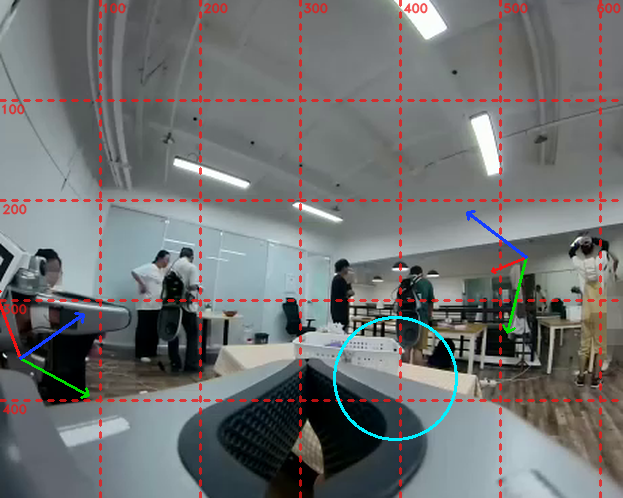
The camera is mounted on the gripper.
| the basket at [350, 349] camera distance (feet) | 2 |
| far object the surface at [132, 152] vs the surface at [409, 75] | surface at [132, 152] |
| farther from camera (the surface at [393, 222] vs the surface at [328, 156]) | surface at [393, 222] |
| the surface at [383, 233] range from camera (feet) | 15 |
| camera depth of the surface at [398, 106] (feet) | 8 |
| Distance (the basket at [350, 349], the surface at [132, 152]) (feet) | 15 |
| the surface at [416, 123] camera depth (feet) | 9 |
